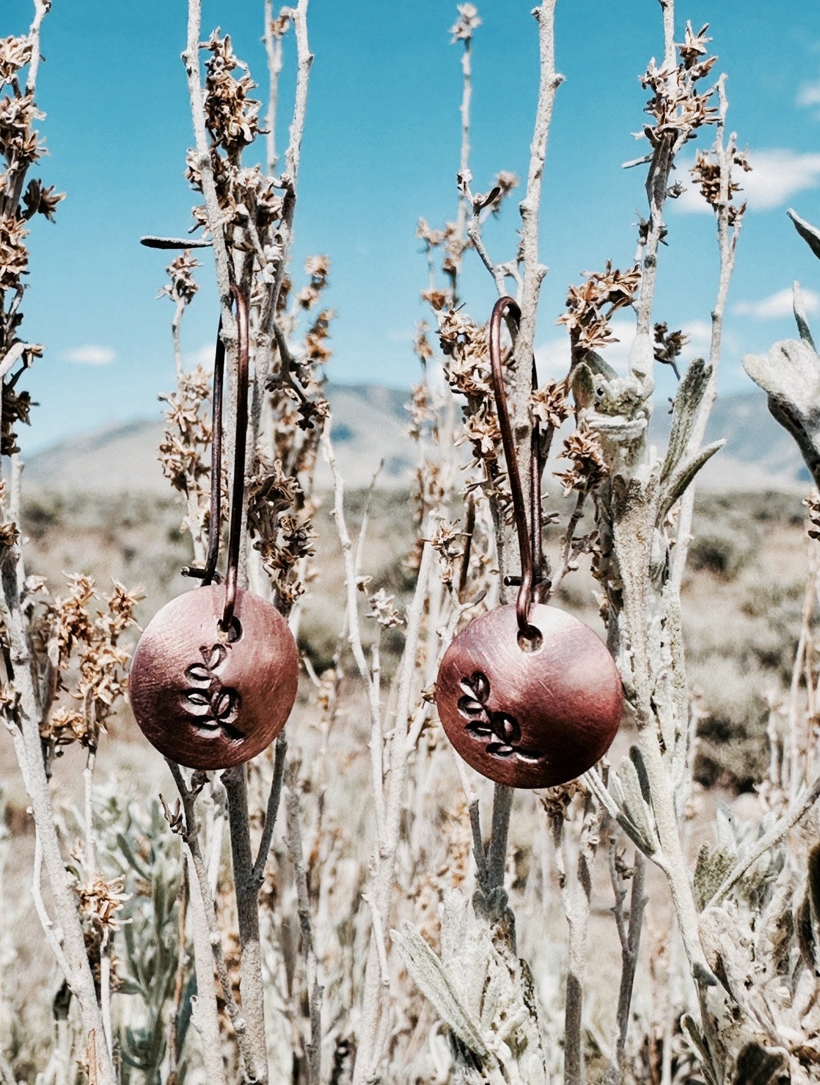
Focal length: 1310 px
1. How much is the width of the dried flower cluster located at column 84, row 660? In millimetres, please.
Around 11 millimetres.
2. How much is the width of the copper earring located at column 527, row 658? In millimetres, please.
Around 17 millimetres.
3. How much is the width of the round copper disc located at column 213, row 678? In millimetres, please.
Around 20 millimetres.
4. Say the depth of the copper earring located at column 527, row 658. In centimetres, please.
Around 13.7 centimetres.
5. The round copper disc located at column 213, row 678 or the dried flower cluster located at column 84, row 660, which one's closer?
The round copper disc.
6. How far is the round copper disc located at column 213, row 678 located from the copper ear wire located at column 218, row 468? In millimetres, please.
Around 23 millimetres.
